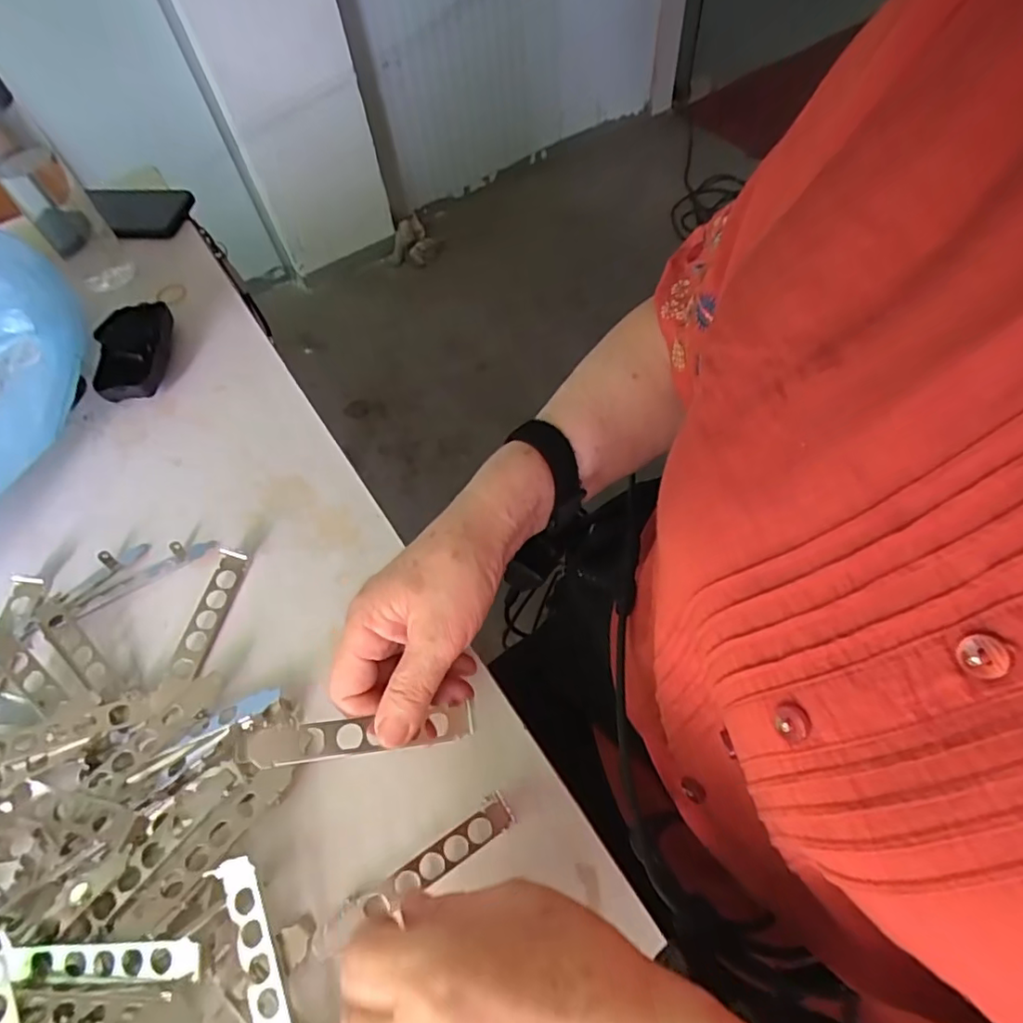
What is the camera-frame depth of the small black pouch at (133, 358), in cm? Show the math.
Edges: (134, 305), (134, 399)
True size parallel to the image plane ≈ 8.6 cm
Size in the image = 399 - 305 = 94 px
Focal length ≈ 580 px
Distance from the camera = focal length * true size / size in the image = 580 * 8.6 / 94 = 53.1 cm
